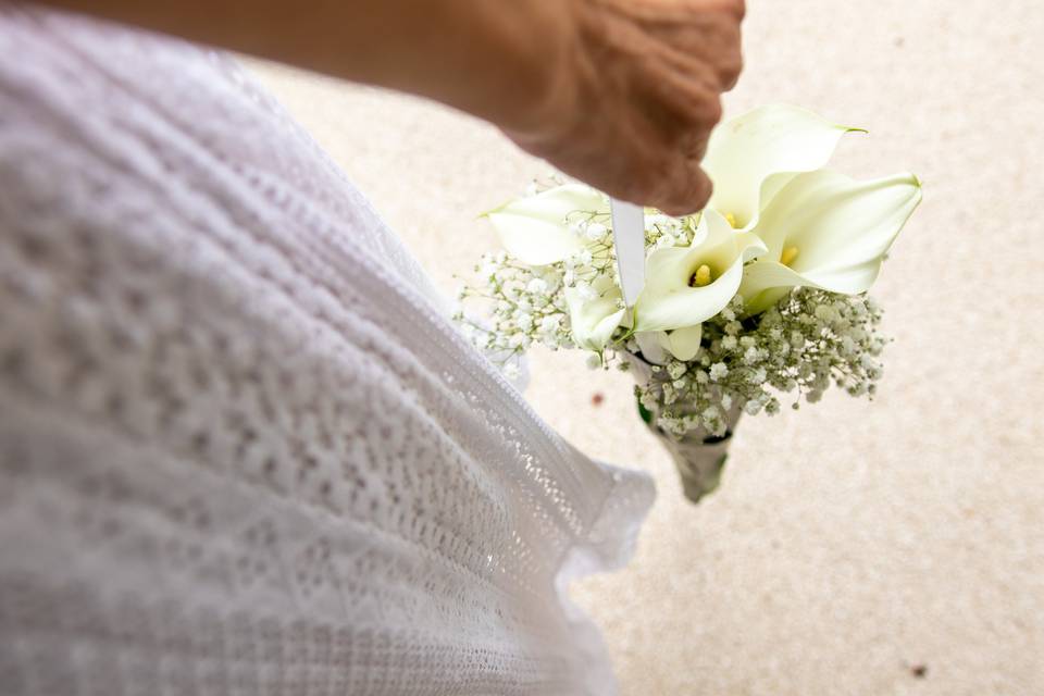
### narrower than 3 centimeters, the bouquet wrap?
No

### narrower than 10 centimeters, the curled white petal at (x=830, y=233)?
Yes

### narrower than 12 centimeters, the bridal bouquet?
No

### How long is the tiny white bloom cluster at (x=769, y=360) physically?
Roughly 13.3 centimeters

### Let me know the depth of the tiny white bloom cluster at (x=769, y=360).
Roughly 60.1 centimeters

